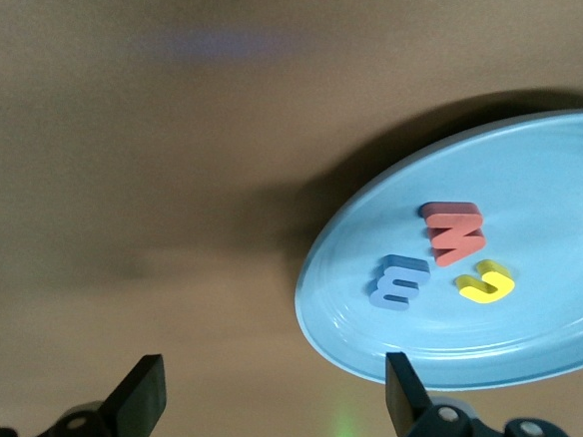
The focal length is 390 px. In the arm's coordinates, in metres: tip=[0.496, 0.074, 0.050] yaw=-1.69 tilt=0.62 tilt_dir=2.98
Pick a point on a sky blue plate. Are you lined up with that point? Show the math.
Sky blue plate: at (549, 361)
Where the gripper would land, going straight down: (283, 262)
Error right in the image ~ 0.161 m
Error up in the image ~ -0.066 m
Image right, in the arm's axes = (cos(yaw), sin(yaw)) = (cos(-1.69), sin(-1.69)) = (-0.119, -0.993)
Image up, in the arm's axes = (-sin(yaw), cos(yaw)) = (0.993, -0.119)
Move = error right * image right + error up * image up = 0.161 * (-0.119, -0.993) + (-0.066) * (0.993, -0.119) = (-0.085, -0.152) m
Goal = tip + move = (0.496, 0.074) + (-0.085, -0.152) = (0.411, -0.078) m
Distance to move = sqrt((-0.085)**2 + (-0.152)**2) = 0.174 m
Lined up (within 0.02 m)? 0.174 >= 0.02, so no
